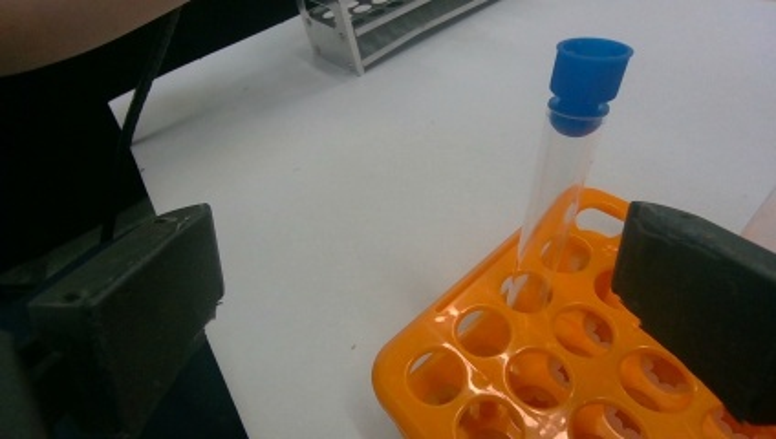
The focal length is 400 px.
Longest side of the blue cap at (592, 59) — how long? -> approx. 2.3 centimeters
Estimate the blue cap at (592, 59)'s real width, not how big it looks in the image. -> approx. 1.5 centimeters
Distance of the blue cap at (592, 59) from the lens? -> approx. 8.7 centimeters
